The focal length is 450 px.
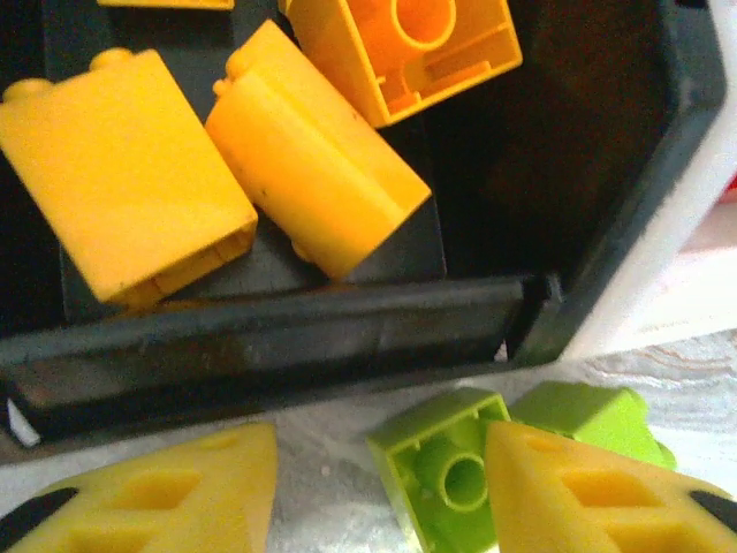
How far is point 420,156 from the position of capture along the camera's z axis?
0.134 m

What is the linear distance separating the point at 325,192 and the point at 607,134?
0.053 m

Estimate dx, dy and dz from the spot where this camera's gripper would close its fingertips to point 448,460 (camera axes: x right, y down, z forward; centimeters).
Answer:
(1.6, 0.8, 1.2)

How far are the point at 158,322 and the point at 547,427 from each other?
3.65 inches

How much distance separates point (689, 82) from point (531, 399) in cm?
9.3

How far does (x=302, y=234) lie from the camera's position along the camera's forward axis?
9.9 centimetres

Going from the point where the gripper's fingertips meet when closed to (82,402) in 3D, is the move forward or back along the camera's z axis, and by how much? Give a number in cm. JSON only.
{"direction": "back", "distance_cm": 1.8}

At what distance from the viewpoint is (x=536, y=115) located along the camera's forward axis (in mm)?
96

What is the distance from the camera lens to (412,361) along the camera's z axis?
0.094 meters

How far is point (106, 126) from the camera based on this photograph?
0.269ft

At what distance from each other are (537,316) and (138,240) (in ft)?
0.255

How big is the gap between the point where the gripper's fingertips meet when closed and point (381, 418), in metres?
0.031

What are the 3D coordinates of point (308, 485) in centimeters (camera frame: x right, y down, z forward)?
(-1.7, 5.4, 11.6)

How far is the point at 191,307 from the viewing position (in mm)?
75

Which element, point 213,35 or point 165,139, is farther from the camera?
point 213,35

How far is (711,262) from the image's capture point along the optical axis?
0.335 feet

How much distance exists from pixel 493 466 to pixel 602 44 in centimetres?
7.9

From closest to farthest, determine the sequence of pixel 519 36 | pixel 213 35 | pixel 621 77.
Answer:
pixel 621 77
pixel 519 36
pixel 213 35

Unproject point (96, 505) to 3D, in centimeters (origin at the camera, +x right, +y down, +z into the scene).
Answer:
(-3.7, 3.1, 6.0)

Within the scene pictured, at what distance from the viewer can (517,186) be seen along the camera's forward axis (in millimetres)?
103

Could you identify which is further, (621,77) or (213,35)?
(213,35)

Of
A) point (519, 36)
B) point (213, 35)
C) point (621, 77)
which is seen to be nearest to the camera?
point (621, 77)

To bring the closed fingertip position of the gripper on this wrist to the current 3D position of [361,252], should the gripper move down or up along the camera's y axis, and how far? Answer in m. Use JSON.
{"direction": "up", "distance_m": 0.040}

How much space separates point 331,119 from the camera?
9.0 centimetres

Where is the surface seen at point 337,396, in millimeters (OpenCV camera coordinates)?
(-7, 24, 91)

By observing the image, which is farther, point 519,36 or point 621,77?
point 519,36
